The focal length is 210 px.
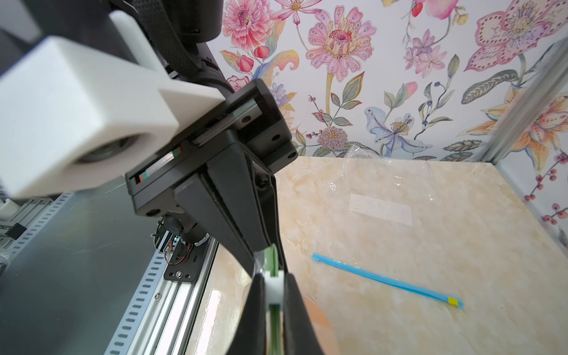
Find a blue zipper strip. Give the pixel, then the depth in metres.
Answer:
(385, 279), 0.414 metres

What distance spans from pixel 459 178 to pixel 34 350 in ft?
3.147

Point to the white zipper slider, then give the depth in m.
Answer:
(273, 293), 0.088 m

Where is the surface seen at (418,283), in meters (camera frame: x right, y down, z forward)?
(0.251, 0.185, 0.408)

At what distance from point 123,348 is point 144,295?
7.7 cm

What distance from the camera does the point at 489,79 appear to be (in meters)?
0.491

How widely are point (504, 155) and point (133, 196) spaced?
2.744 ft

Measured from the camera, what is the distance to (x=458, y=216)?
491 mm

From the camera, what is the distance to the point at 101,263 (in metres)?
0.466

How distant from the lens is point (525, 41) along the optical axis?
43.2cm

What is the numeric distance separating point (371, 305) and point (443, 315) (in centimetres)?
11.6

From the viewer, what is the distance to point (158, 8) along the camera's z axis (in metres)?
0.101

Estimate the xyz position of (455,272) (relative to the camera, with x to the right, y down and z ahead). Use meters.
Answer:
(0.327, 0.168, 0.417)

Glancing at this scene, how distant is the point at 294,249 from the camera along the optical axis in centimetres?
46.2

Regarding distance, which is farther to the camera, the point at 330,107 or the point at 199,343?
the point at 330,107

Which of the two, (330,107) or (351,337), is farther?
(330,107)

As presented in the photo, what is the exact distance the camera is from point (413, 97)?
1.779 ft

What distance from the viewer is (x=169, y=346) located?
0.367 m

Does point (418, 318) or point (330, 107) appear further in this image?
point (330, 107)
